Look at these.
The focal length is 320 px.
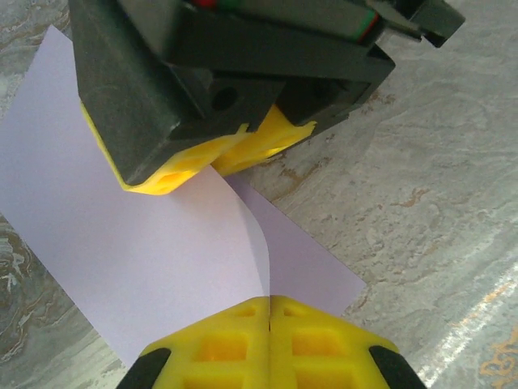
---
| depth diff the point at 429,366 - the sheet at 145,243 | -29 mm |
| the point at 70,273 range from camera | 166 mm |
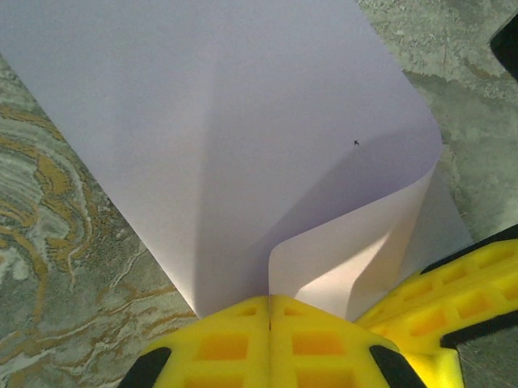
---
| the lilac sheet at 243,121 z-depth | 93 mm |
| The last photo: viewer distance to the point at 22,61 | 74 mm |
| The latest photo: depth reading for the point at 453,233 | 121 mm |
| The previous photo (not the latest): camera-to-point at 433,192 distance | 132 mm |
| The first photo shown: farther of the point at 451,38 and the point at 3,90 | the point at 3,90 |
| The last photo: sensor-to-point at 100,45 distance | 80 mm |
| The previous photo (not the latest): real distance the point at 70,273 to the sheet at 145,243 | 50 mm |
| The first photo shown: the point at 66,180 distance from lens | 168 mm |
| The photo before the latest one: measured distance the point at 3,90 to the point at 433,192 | 248 mm |
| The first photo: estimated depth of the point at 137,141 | 75 mm |
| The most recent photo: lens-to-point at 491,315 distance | 70 mm |
